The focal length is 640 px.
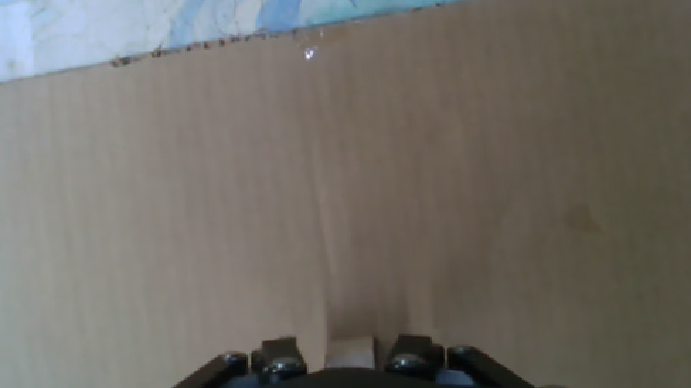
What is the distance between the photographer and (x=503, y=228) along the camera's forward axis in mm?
282

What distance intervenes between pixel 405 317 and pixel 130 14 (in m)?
0.185

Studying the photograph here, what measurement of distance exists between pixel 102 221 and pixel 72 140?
39mm

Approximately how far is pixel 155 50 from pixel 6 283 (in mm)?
124

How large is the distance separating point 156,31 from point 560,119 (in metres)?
0.186

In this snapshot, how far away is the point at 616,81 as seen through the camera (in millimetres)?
279

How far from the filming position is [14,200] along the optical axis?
0.956 feet

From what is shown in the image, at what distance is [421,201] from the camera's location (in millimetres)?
283

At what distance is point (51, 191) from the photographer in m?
0.291

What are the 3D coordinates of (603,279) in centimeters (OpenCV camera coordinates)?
(11.3, 3.7, 28.0)

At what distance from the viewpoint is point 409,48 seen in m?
0.283

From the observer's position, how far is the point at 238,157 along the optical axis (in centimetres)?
28.7

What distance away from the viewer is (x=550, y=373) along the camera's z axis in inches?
11.10

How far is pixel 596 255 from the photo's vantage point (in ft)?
0.919

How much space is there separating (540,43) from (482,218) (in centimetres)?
8.2

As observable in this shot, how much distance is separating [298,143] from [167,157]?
5.9cm

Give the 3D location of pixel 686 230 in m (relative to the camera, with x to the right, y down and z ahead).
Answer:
(0.148, 0.016, 0.278)

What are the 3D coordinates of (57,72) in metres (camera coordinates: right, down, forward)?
(-0.131, -0.055, 0.292)
